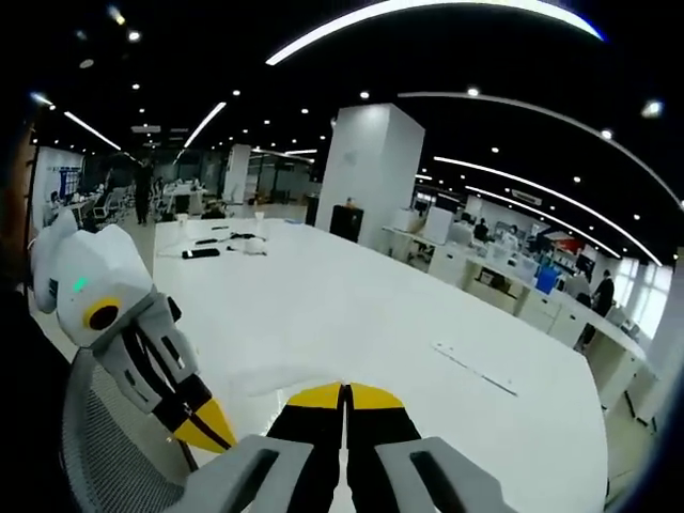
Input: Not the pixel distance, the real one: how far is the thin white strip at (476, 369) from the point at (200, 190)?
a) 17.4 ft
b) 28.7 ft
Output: a) 17.4 ft
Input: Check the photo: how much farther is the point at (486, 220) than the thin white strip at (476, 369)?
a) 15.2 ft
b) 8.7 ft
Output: a) 15.2 ft
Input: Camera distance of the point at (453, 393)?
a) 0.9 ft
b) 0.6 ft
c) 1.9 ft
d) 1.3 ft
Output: d) 1.3 ft
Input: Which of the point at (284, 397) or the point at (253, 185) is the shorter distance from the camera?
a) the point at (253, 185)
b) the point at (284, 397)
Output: b) the point at (284, 397)
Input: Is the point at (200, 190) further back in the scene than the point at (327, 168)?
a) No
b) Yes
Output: b) Yes
